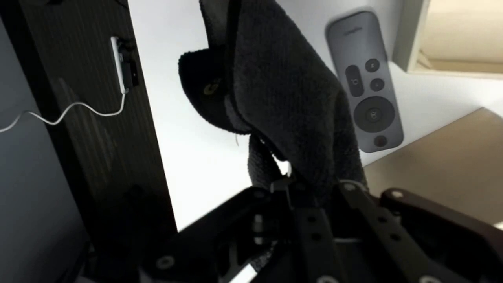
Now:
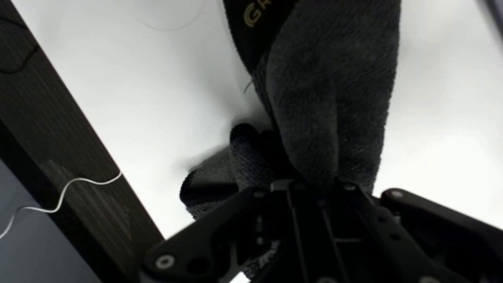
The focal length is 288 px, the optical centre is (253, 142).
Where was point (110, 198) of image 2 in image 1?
[103, 129]
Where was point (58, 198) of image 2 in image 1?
[60, 115]
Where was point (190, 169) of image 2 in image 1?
hidden
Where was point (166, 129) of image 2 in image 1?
[184, 103]
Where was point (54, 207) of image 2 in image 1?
[54, 121]
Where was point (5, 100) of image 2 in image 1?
[38, 13]
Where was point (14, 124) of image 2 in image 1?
[40, 37]
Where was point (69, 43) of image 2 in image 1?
[150, 44]
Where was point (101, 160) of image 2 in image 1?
[106, 94]
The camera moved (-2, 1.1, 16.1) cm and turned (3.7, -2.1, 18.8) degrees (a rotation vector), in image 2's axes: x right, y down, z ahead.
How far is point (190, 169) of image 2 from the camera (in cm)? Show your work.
In image 1: hidden, so can't triangulate
Estimated depth ≈ 19.9 cm
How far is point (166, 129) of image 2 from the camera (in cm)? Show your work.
In image 1: (184, 103)
Lens distortion: small
Without the rotation = (184, 103) rotated by (-3.7, 2.1, -18.8) degrees = (189, 144)
Parallax in x = 189 − 166 = 23 px
Pixels from centre = 189 − 253 = -64 px
Depth = (focal length × move right − pixels from centre × move ahead) / parallax = (288 × (-2) − (-64) × 16.1) / 23 = (-576 − (-1030.4)) / 23 = 454.4 / 23 = 19.8 cm
